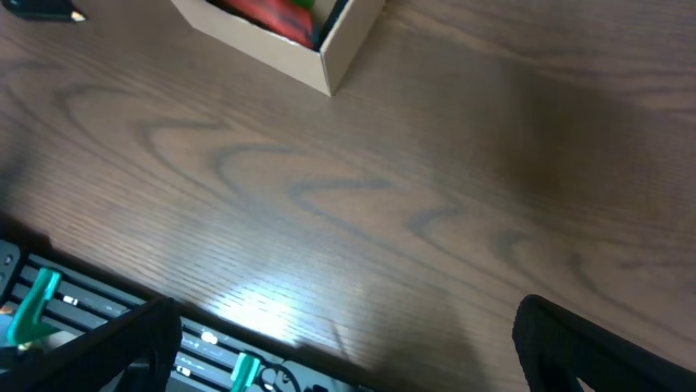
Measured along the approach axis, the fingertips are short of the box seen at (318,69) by 289 millimetres.
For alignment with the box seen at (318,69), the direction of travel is left.
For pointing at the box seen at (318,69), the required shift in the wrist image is up.
